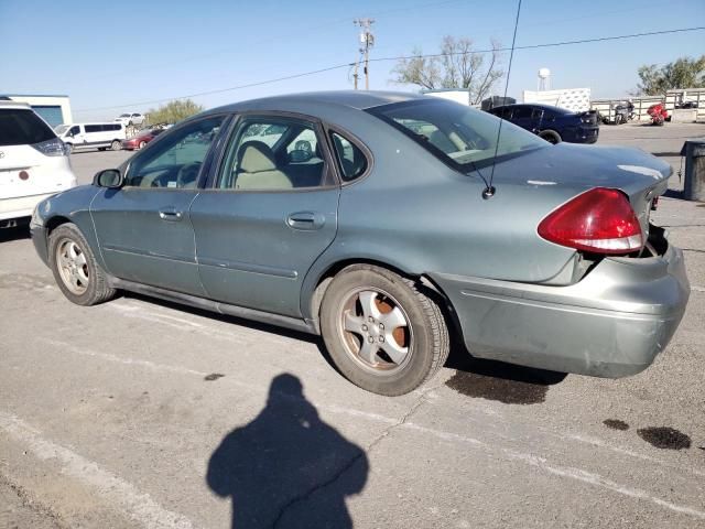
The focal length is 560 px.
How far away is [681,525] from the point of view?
2.04 meters

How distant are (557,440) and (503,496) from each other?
52cm

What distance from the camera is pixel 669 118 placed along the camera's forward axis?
3338cm

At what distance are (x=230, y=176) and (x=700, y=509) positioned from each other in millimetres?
2905

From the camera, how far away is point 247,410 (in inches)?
119

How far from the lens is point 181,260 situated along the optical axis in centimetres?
375

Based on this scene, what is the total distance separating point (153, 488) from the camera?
7.93 ft

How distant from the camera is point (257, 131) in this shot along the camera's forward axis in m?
3.52

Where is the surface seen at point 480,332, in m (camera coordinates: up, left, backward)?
(-0.32, -0.61, -2.67)

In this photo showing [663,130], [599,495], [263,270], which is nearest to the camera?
[599,495]

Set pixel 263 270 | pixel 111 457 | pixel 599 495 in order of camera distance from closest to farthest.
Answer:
pixel 599 495, pixel 111 457, pixel 263 270

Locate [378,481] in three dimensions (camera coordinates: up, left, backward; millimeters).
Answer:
(-920, -110, -2383)

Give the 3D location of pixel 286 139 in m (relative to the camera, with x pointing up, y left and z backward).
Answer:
(0.76, 0.40, -3.43)

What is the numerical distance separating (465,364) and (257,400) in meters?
1.27

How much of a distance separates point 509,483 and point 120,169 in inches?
135

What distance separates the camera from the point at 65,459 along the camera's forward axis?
2666 millimetres

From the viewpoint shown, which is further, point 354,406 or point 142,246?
point 142,246

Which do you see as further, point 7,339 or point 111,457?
point 7,339

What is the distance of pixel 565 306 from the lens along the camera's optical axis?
2.38m

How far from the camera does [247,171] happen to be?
138 inches

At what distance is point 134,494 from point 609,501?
194 cm

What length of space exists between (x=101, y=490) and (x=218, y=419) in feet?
2.19

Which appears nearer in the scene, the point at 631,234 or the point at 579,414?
the point at 631,234
